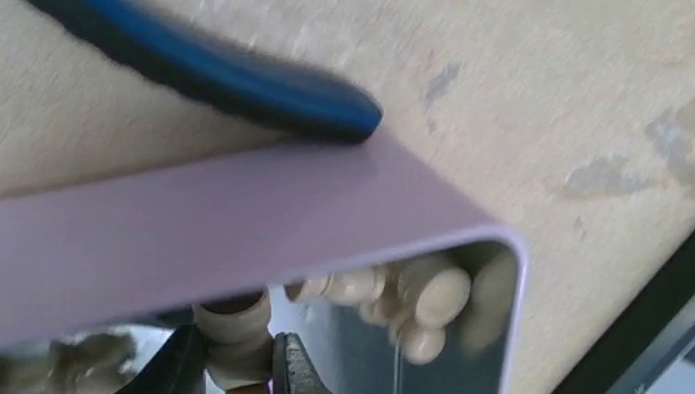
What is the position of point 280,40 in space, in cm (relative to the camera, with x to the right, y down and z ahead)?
(-1.4, -3.2, 13.4)

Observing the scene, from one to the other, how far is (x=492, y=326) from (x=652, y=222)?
0.332 ft

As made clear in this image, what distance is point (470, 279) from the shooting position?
134 millimetres

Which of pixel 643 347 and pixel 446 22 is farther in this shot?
pixel 643 347

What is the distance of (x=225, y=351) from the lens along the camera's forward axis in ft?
0.417

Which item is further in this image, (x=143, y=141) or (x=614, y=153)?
(x=614, y=153)

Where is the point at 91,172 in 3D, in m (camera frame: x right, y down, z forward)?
(-0.054, -0.005, 0.129)

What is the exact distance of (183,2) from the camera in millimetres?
123

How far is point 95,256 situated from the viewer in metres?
0.104

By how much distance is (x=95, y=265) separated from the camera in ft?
0.333

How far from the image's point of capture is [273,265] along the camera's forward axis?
0.101m

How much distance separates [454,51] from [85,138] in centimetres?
8.4

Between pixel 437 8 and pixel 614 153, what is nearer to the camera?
pixel 437 8

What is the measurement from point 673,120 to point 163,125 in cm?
14.1

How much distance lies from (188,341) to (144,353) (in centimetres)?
3.4

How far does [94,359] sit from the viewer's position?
0.470 feet

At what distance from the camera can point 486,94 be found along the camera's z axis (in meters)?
0.161
